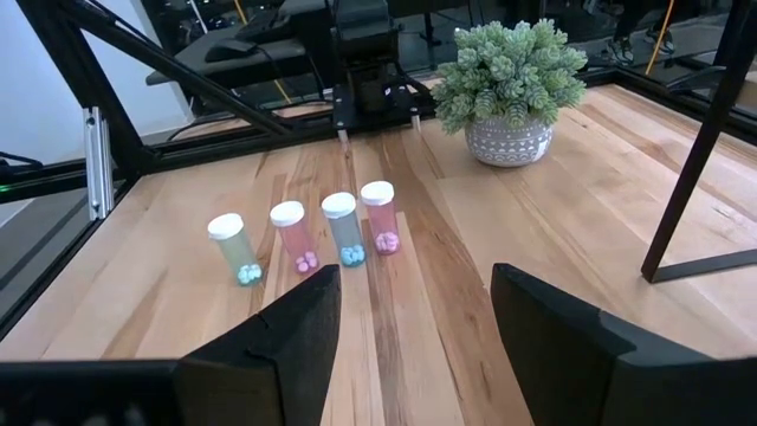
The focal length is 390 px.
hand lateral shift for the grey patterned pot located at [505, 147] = Right: 11.1 cm
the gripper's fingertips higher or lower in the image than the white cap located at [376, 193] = Lower
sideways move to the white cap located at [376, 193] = Left: 1.9 cm
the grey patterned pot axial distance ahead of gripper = 29.7 cm
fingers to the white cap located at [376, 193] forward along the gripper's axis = 19.7 cm
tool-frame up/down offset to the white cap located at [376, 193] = Down: 3.8 cm
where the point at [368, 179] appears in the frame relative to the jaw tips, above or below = Above
